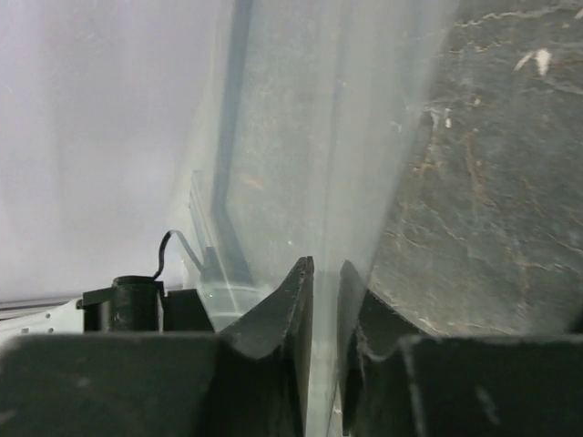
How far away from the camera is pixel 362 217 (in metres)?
0.214

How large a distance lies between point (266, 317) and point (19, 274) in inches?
32.31

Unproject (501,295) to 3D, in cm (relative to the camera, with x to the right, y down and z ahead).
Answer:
(7.4, 2.7, 13.1)

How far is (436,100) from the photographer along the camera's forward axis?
160 mm

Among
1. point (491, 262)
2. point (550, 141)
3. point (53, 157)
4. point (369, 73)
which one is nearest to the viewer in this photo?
point (550, 141)

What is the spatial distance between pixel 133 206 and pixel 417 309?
0.669 metres

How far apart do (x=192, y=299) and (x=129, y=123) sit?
335mm

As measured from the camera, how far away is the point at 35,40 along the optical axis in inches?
22.30

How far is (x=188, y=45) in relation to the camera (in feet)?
2.040

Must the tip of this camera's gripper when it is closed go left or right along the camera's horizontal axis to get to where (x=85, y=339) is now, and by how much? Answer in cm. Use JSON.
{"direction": "left", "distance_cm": 3.0}

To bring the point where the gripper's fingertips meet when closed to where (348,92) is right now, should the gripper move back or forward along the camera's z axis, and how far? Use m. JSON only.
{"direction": "forward", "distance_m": 0.076}

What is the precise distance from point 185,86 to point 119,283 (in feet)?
1.138

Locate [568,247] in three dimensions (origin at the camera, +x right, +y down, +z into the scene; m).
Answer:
(0.082, 0.008, 0.109)

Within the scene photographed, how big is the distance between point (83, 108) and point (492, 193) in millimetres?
649

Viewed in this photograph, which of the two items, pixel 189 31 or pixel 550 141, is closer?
pixel 550 141

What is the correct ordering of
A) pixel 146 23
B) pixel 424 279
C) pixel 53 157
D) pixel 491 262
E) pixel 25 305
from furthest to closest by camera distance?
pixel 25 305, pixel 53 157, pixel 146 23, pixel 424 279, pixel 491 262

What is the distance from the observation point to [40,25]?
560 mm

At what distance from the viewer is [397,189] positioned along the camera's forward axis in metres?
0.185

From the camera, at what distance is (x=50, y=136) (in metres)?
0.639

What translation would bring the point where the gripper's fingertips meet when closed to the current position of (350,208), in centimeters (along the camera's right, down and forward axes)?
(2.2, -2.3, 7.7)

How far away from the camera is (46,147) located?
2.118 ft

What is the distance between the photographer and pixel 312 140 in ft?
0.890

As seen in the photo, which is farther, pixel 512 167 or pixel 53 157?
pixel 53 157

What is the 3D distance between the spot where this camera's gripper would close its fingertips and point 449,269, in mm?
52

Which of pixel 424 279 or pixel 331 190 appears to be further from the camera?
pixel 331 190

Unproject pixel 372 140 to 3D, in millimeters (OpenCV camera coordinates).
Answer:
(43, -41, 204)

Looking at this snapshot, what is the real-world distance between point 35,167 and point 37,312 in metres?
0.288
